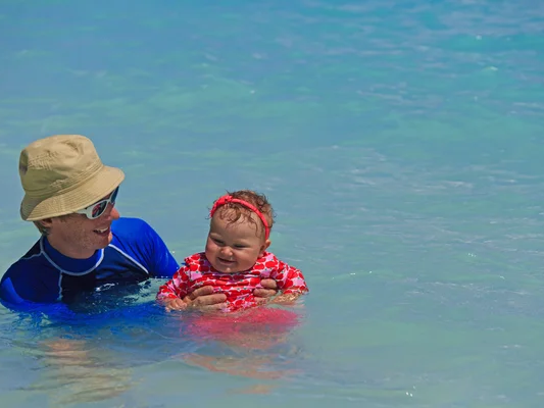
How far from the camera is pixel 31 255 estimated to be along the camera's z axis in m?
10.2

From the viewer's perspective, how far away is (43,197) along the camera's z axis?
9548 mm

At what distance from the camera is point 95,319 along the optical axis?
34.0 feet

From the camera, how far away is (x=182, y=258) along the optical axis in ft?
42.9

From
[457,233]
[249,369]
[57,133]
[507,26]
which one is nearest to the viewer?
[249,369]

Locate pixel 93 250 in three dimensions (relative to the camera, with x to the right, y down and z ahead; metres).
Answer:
(-0.95, 0.25, 10.03)

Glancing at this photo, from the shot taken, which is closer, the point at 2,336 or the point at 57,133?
the point at 2,336

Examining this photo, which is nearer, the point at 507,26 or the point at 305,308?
the point at 305,308

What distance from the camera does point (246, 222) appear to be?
1009 centimetres

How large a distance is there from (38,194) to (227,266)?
1241mm

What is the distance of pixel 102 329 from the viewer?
10.2 meters

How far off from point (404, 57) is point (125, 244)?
13441 millimetres

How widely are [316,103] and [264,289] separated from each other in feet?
32.9

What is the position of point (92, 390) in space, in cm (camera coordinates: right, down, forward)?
(-85, 88, 890)

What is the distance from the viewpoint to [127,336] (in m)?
10.2

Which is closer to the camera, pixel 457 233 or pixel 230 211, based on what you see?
pixel 230 211

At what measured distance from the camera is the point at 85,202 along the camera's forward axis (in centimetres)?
940

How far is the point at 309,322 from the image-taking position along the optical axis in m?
10.6

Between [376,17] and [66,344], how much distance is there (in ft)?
59.8

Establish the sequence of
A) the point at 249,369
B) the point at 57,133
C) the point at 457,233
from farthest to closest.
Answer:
the point at 57,133 → the point at 457,233 → the point at 249,369

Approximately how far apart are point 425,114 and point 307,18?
8.20 m

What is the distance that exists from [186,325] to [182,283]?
1.24 ft

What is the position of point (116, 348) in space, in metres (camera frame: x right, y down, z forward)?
(-0.81, 0.76, 9.88)
